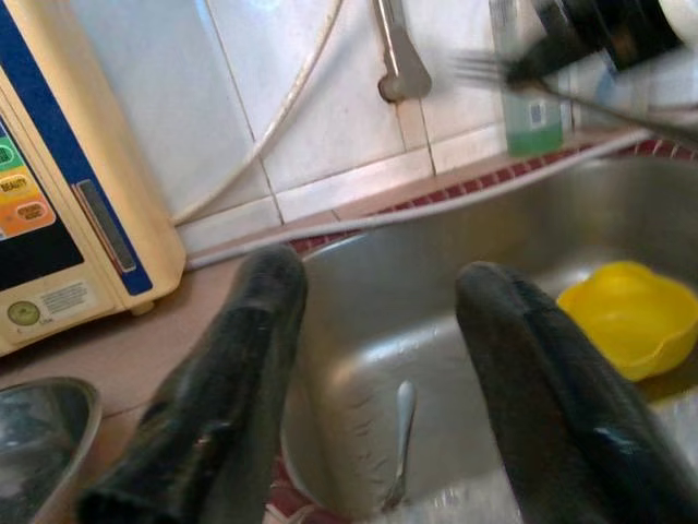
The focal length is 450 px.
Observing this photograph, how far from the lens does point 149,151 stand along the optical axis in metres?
0.453

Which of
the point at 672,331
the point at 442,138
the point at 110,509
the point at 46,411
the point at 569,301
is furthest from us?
the point at 442,138

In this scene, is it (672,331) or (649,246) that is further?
(649,246)

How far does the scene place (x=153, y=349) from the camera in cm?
30.9

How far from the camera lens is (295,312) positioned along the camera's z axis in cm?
8.9

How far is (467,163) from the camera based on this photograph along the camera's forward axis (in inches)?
21.16

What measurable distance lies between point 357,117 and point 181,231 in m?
0.234

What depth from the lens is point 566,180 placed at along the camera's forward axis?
456mm

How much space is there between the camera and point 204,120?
45.8cm

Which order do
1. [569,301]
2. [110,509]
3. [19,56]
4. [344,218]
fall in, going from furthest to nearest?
1. [344,218]
2. [569,301]
3. [19,56]
4. [110,509]

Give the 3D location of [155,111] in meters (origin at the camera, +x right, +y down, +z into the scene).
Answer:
(-0.204, -0.152, 0.445)

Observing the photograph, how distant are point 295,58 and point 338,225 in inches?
7.38

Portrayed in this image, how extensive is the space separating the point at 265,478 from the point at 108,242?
298 mm

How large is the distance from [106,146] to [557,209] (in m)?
0.425

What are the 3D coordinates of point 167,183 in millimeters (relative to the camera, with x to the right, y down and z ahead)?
(-200, -82, 465)

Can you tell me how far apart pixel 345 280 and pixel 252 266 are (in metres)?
0.346

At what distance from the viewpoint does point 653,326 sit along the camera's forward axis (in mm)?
379

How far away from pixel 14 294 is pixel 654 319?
51.2cm

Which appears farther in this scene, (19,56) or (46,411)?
(19,56)

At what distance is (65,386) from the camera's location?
9.15 inches

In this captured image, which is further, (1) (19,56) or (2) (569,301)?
(2) (569,301)

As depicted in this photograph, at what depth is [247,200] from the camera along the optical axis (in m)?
0.489

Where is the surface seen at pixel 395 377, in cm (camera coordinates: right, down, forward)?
(4.2, 11.8, 44.2)
